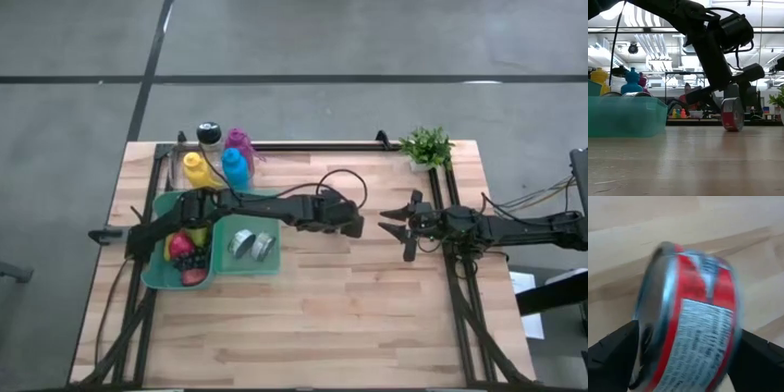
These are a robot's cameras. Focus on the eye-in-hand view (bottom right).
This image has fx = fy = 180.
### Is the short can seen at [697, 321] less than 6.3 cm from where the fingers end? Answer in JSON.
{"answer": true}

